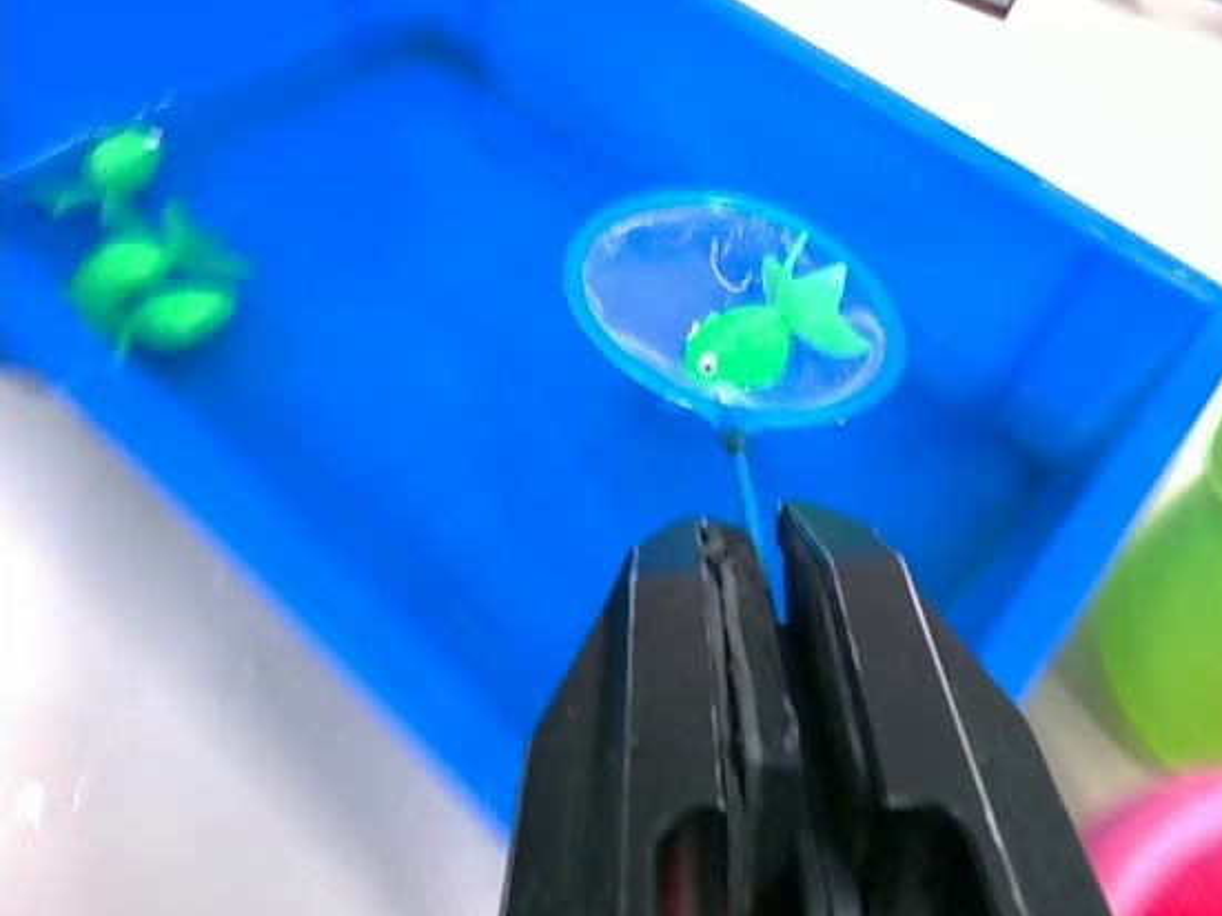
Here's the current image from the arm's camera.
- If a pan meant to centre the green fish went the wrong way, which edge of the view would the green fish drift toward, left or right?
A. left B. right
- A
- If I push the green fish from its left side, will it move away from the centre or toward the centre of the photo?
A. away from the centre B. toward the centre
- B
